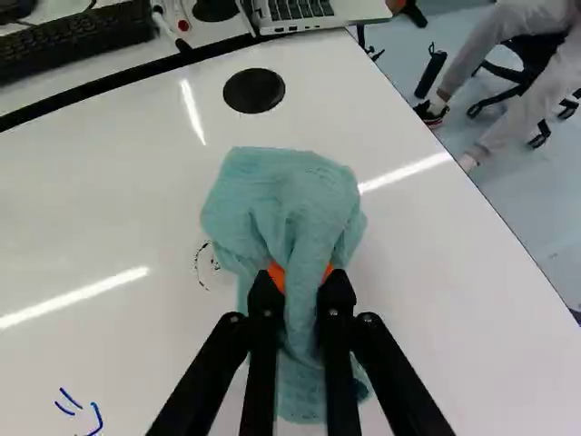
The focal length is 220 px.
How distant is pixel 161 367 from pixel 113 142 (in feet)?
0.944

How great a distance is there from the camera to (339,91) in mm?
314

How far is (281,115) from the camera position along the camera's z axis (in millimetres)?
301

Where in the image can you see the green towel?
[282,194]

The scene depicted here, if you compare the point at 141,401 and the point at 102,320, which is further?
the point at 102,320

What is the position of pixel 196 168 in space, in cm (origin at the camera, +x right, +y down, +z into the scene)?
(-12.8, -7.3, 27.3)

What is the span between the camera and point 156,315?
21.4 centimetres

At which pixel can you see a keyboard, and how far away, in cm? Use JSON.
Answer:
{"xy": [77, 41], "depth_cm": 31.9}

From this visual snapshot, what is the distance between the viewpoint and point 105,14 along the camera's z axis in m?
0.346

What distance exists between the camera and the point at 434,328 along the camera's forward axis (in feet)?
0.684

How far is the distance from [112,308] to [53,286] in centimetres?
7.5

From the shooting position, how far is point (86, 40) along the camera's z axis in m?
0.322

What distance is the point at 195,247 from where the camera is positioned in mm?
238

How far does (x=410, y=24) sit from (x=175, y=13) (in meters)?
2.001

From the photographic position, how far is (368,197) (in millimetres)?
257

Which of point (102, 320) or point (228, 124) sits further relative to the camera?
point (228, 124)

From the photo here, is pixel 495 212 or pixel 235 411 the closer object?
pixel 235 411

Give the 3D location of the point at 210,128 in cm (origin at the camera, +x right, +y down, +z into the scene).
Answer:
(-12.0, -13.3, 29.5)

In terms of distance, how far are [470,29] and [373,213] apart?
235.8cm

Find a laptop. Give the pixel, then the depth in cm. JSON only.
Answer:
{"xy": [318, 14], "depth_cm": 35.0}

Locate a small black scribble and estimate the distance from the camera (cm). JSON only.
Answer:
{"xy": [207, 265], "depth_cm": 23.1}
